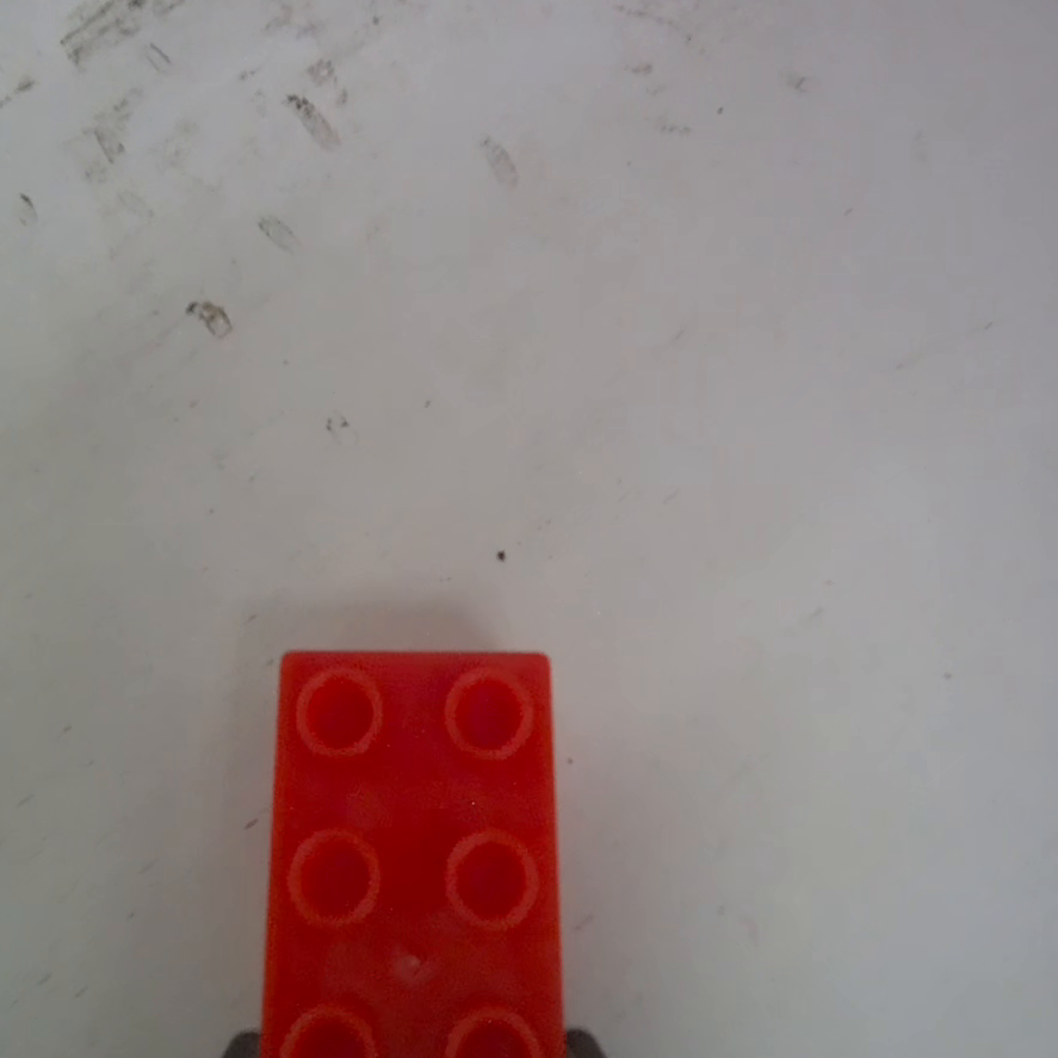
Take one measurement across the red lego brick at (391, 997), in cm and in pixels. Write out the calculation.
True size ≈ 3.1 cm
Opposite edges: (265, 997), (561, 997)
Apparent size = 561 - 265 = 296 px
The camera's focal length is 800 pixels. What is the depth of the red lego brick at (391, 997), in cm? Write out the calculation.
Depth = focal length · true size / apparent size = 800 · 3.1 / 296 = 8.4 cm
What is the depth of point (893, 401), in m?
0.117
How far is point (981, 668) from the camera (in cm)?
10.6
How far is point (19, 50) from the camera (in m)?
0.149
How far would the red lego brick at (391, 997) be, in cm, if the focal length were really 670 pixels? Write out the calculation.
Depth = focal length · true size / apparent size = 670 · 3.1 / 296 = 7.0 cm
